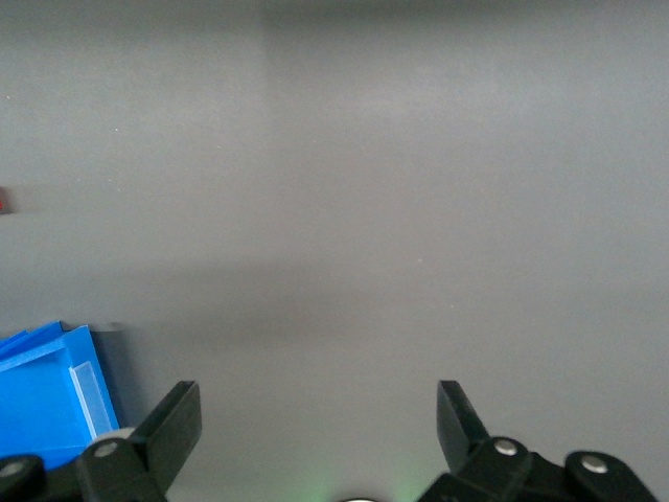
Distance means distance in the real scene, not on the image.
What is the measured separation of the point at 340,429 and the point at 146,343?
33.6cm

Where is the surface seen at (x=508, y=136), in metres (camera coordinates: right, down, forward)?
(0.227, -0.154, 0.533)

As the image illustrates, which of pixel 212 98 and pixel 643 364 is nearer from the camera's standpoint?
pixel 212 98

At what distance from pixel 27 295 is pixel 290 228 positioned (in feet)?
1.379

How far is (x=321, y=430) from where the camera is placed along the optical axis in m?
0.656

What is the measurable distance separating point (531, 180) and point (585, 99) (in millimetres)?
119

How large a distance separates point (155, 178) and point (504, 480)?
0.575 m

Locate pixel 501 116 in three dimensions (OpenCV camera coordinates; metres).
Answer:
(0.215, -0.178, 0.527)

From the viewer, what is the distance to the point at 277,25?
0.508 m

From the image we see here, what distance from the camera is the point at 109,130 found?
54.7 centimetres

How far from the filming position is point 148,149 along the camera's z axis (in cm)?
55.2

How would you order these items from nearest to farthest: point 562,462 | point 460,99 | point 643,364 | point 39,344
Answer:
point 460,99
point 39,344
point 643,364
point 562,462

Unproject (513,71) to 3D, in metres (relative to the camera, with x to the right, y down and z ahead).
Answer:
(0.226, -0.231, 0.513)

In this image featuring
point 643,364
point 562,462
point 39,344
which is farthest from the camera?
point 562,462

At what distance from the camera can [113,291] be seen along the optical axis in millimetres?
607

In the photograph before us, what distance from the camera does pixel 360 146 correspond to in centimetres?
54.3

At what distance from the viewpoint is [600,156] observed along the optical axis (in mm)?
535

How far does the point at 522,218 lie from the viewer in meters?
0.559

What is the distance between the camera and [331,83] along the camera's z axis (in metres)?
0.524

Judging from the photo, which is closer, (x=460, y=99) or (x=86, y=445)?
(x=460, y=99)

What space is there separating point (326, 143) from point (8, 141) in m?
0.442

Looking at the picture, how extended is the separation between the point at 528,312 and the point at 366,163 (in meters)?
0.323
